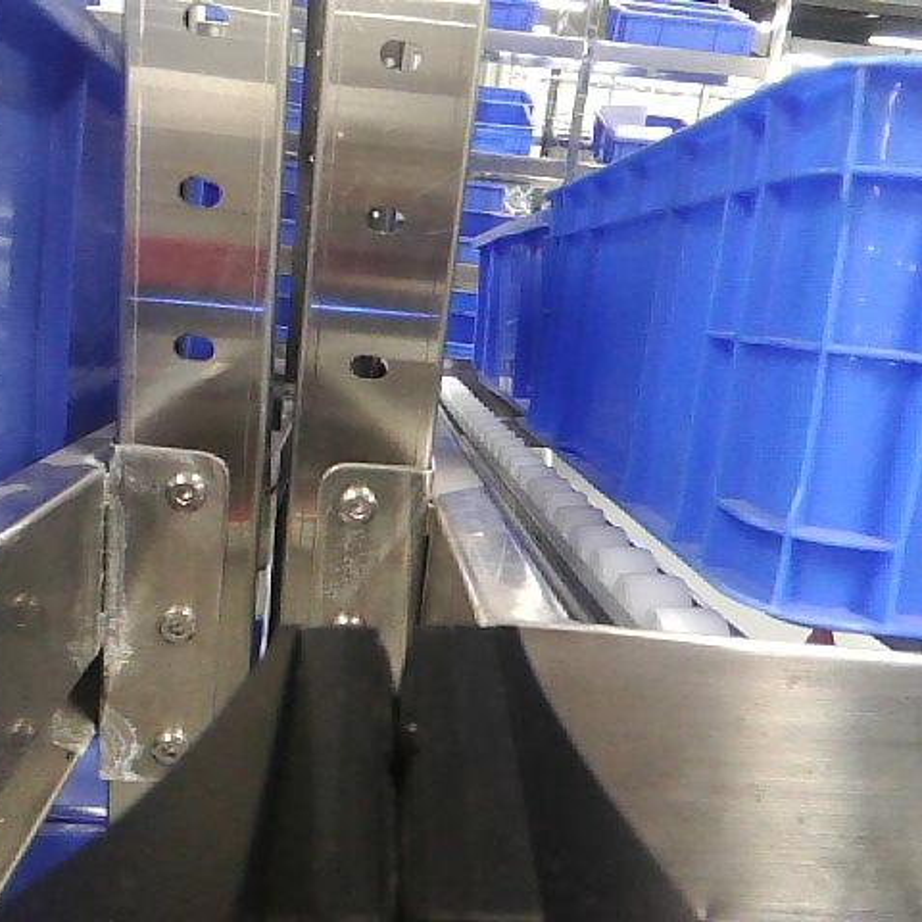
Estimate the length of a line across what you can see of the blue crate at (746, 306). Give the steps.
True size ≈ 15.8 cm
Edge pixels: (746, 98), (746, 602)
Apparent size = 602 - 98 = 504 px
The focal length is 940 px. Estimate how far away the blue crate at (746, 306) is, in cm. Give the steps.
Distance = focal length · true size / apparent size = 940 · 15.8 / 504 = 29.5 cm
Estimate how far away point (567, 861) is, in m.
0.071
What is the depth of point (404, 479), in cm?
33.6
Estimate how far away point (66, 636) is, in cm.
29.4
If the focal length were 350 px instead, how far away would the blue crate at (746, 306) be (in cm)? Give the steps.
Distance = focal length · true size / apparent size = 350 · 15.8 / 504 = 11.0 cm
